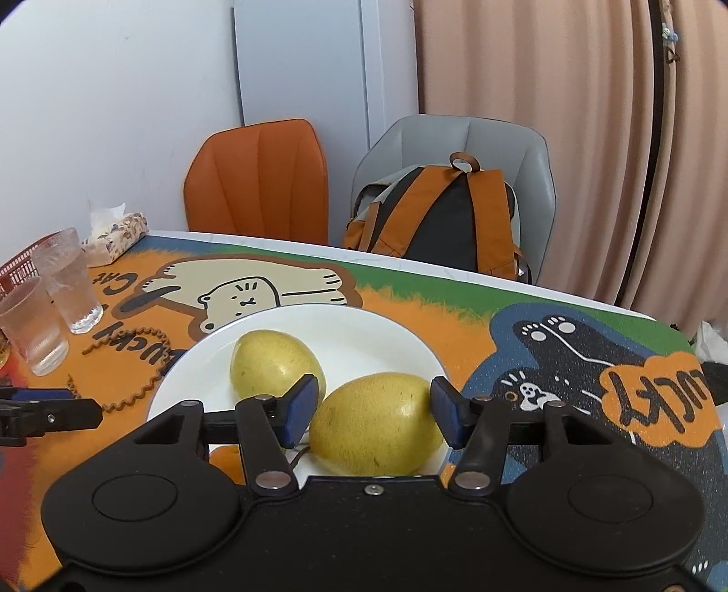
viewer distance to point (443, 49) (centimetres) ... 106.3
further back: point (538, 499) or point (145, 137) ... point (145, 137)
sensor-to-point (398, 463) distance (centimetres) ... 15.3
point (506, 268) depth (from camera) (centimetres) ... 56.8
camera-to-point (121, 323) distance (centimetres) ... 34.2
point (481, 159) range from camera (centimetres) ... 68.3
